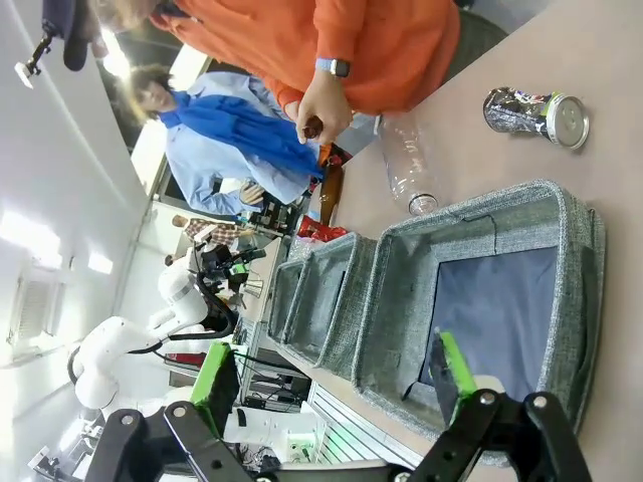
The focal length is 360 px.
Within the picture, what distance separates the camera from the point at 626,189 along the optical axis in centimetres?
23.9

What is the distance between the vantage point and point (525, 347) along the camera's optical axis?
0.304 m

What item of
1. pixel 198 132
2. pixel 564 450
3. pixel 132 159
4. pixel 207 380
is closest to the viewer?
pixel 564 450

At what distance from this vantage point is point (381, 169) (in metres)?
0.786

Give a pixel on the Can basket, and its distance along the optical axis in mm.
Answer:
[482,215], 345 mm

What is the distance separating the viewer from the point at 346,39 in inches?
20.97

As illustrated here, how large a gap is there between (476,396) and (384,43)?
693mm

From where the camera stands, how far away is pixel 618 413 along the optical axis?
7.71 inches

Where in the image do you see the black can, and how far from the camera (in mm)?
(527, 111), 321 mm

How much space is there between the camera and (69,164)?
2573 mm

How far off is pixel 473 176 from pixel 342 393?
455 millimetres

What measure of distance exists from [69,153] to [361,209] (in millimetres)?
2882

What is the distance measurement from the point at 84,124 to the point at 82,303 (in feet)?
6.538

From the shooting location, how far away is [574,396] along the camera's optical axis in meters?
0.224

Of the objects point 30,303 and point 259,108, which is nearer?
point 259,108

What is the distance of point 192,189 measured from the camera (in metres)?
1.464

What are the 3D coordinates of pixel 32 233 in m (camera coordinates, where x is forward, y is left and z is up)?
(2.183, 2.224, 0.114)

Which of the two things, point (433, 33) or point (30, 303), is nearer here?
point (433, 33)

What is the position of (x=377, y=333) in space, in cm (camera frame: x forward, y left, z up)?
(47.4, -7.3, -11.4)
